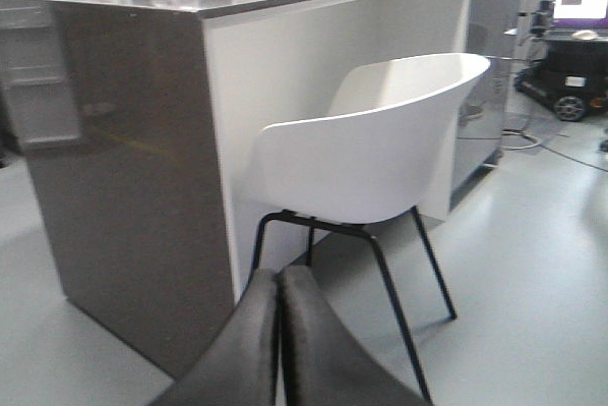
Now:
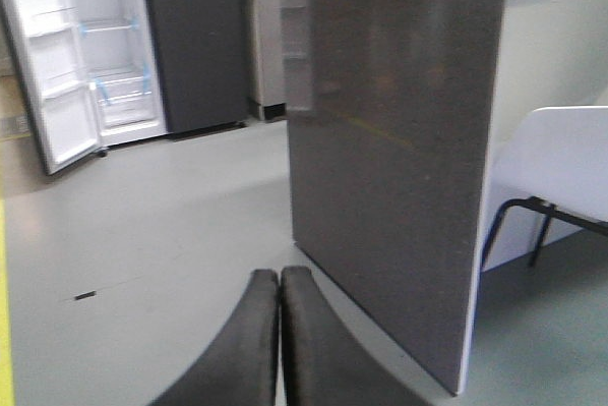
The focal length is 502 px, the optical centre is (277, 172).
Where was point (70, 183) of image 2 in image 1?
out of view
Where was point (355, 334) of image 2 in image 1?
[139, 389]
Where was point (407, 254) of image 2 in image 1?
[174, 293]
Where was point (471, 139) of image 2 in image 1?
[204, 168]
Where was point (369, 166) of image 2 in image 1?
[119, 205]
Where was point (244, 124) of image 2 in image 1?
[2, 164]
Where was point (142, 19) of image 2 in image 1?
out of view
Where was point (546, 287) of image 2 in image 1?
[322, 284]
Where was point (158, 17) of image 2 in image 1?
out of view
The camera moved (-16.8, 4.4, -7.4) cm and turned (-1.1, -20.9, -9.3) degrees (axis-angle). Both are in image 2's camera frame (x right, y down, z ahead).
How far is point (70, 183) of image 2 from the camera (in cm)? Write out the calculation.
In image 1: out of view, so can't triangulate
Estimated depth ~ 239.1 cm
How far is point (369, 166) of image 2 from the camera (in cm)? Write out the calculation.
In image 1: (119, 205)
Lens distortion: small
Without the rotation = (119, 205) rotated by (1.1, 20.9, 9.3) degrees = (304, 184)
Parallax in x = 304 - 369 = -65 px
Pixels from centre = 304 - 277 = 27 px
Depth = (focal length * move right - pixels from centre * move ahead) / parallax = (502 * (-16.8) - 27 * (-7.4)) / (-65) = (-8433.6 - (-199.8)) / (-65) = -8233.8 / (-65) = 126.7 cm
